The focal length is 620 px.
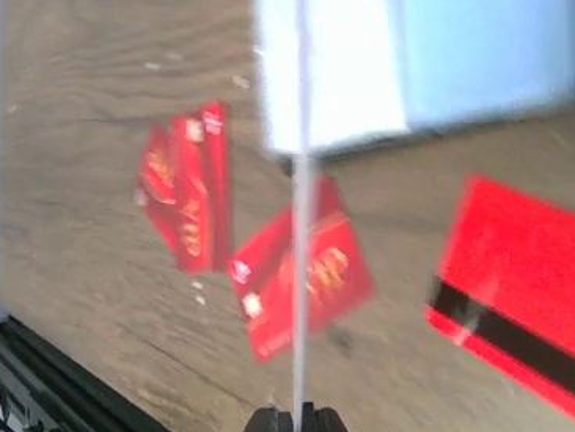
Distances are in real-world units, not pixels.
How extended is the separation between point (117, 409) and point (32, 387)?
0.184m

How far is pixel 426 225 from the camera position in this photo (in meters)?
0.212

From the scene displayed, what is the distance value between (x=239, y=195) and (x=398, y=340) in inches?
4.49

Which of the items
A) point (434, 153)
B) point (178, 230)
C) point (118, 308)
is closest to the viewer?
point (434, 153)

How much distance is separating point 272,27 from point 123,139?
0.605 feet

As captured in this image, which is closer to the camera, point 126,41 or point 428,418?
point 428,418

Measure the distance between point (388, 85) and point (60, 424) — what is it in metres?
0.399

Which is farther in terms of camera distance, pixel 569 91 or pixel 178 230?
pixel 178 230

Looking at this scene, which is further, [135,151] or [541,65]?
[135,151]

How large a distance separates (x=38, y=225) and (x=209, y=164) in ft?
0.963

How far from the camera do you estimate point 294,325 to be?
266mm

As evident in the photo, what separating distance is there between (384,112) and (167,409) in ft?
0.767

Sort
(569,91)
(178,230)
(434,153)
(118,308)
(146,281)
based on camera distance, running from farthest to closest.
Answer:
(118,308) → (146,281) → (178,230) → (434,153) → (569,91)

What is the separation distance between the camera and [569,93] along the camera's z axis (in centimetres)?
16.1

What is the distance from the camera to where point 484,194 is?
0.194 meters

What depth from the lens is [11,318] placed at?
2.029 feet

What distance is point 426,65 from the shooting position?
0.633 feet

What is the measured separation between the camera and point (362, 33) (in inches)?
8.61

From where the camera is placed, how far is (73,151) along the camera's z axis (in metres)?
0.476

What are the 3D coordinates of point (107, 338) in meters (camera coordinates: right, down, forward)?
(-0.126, 0.086, 0.426)

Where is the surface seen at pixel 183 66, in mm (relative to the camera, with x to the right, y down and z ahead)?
(-58, -83, 341)

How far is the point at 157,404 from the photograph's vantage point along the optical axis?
0.368m

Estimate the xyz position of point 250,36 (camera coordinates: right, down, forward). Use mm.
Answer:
(-18, -85, 291)
